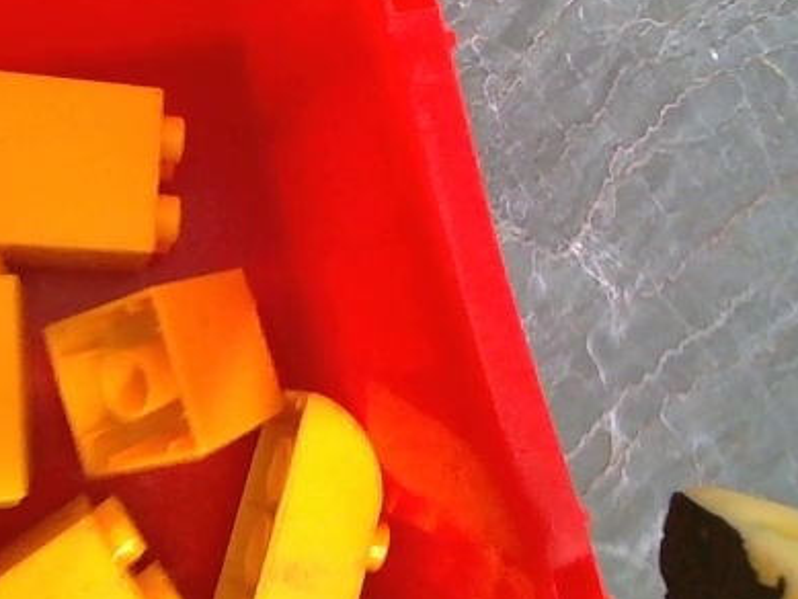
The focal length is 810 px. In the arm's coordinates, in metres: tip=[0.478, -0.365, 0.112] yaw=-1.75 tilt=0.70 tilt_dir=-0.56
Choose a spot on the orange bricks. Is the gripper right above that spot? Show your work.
Orange bricks: at (52, 167)
Spot straight below the gripper: (196, 470)
Offset right in the picture ≈ -0.032 m
Offset up in the picture ≈ 0.056 m
Picture right, in the arm's axes = (cos(yaw), sin(yaw)) = (cos(-1.75), sin(-1.75)) = (-0.178, -0.984)
Picture up, in the arm's axes = (-sin(yaw), cos(yaw)) = (0.984, -0.178)
Move = offset right × picture right + offset up × picture up = -0.032 × (-0.178, -0.984) + 0.056 × (0.984, -0.178) = (0.061, 0.022) m
Goal = tip + move = (0.478, -0.365) + (0.061, 0.022) = (0.539, -0.343) m
Distance to move = √(0.061² + 0.022²) = 0.065 m
Lined up (within 0.02 m)? 0.065 ≥ 0.02, so no
